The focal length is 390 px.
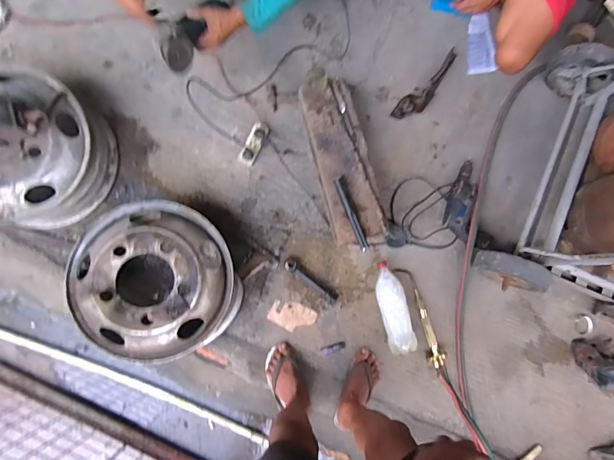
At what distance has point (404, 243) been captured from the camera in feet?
4.196

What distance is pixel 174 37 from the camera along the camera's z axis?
1.054 meters

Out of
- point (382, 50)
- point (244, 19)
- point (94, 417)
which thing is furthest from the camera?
point (382, 50)

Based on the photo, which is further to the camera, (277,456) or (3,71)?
(3,71)

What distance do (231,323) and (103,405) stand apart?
49.9cm

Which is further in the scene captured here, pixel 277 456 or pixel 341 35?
pixel 341 35

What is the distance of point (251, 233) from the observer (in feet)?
4.396

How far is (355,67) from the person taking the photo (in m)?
1.395

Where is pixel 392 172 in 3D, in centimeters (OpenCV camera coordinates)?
(30.3, -19.6, 132.8)

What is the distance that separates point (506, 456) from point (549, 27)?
4.619ft

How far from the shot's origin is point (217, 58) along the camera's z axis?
1433mm

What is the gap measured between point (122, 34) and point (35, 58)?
0.300 meters

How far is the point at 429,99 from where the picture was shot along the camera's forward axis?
1356 mm

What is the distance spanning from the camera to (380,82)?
1392 millimetres

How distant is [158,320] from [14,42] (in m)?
1.093

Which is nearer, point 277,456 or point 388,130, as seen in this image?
point 277,456

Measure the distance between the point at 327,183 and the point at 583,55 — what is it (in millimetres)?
927

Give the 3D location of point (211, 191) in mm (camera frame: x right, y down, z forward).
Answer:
(-312, -126, 1363)

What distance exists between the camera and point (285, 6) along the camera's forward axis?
1.167 meters

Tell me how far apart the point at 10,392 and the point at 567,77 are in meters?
2.042

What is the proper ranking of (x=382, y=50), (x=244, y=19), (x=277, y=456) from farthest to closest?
(x=382, y=50) > (x=244, y=19) > (x=277, y=456)

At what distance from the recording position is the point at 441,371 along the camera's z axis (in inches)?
49.03

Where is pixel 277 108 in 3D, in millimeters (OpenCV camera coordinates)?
(-90, -417, 1384)
